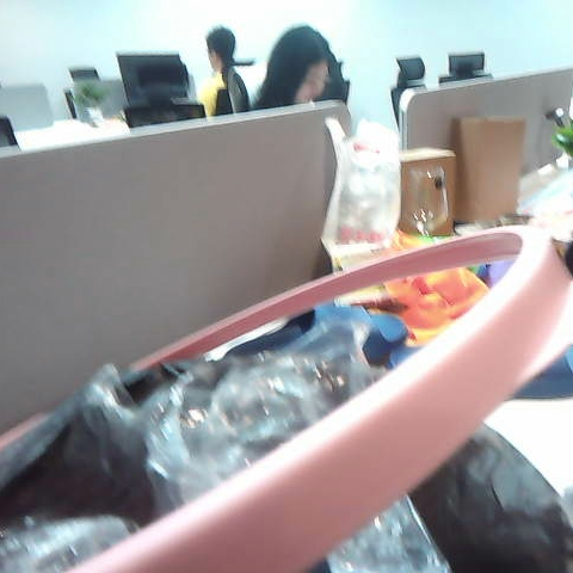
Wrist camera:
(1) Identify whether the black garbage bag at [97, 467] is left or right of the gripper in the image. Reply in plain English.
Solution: Horizontally, the black garbage bag at [97, 467] is offset from the gripper to the left.
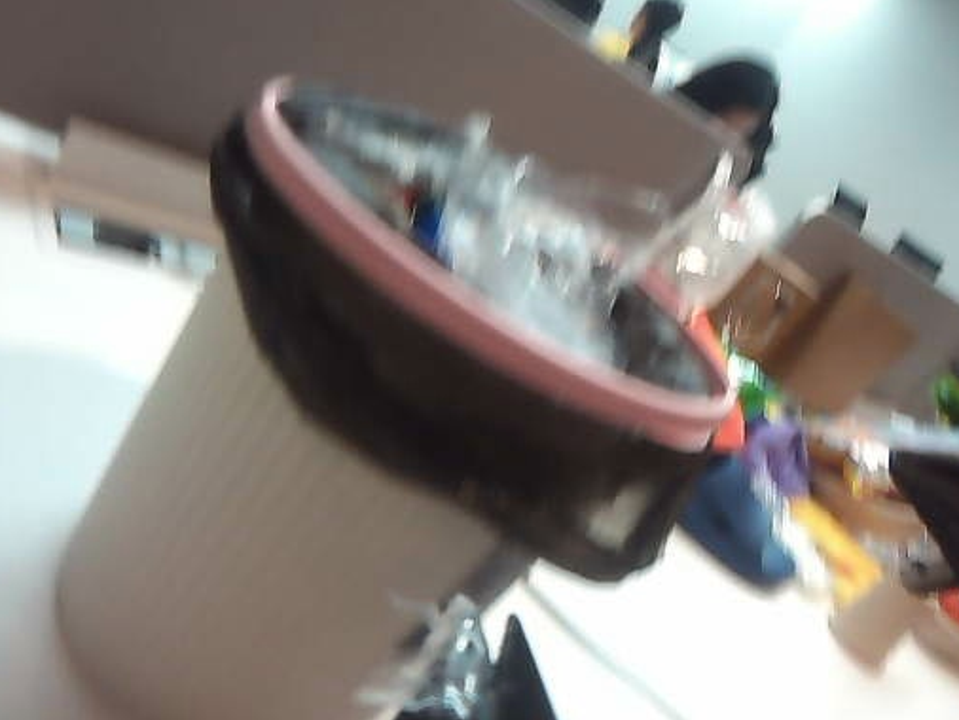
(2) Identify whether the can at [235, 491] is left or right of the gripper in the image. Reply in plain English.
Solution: Horizontally, the can at [235, 491] is offset from the gripper to the left.
